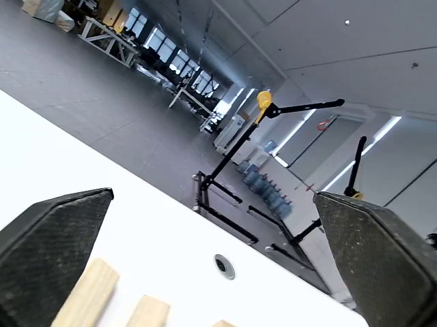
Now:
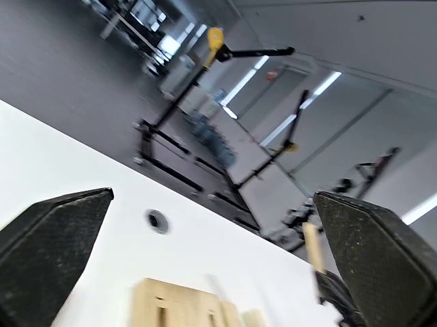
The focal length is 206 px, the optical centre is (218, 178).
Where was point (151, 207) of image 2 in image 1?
[218, 252]
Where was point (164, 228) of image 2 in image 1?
[231, 274]
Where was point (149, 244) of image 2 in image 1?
[219, 288]
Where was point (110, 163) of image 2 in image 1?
[185, 210]
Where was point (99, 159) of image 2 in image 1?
[178, 206]
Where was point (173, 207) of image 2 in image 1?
[237, 254]
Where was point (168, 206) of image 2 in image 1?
[232, 252]
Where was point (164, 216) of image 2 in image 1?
[229, 262]
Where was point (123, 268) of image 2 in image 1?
[200, 308]
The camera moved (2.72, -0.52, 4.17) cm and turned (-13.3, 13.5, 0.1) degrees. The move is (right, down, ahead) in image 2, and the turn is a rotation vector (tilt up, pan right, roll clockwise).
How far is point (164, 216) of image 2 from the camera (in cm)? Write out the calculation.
In image 1: (229, 262)
Lens distortion: small
Corrected for the turn = (229, 262) rotated by (13.3, -13.5, -0.1) degrees = (181, 211)
Disparity in x = 181 - 164 = 17 px
Pixels from centre = 181 - 218 = -37 px
Depth = (focal length * move right - pixels from centre * move ahead) / disparity = (206 * 2.72 - (-37) * 4.17) / 17 = (560.32 - (-154.29)) / 17 = 714.61 / 17 = 42.0 cm
